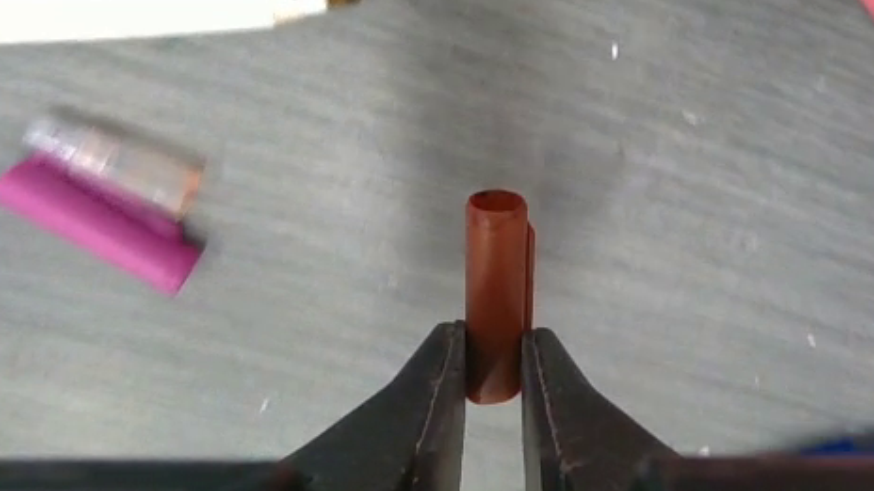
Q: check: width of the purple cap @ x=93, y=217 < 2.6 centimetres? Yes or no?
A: Yes.
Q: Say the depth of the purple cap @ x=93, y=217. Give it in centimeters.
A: 15.4
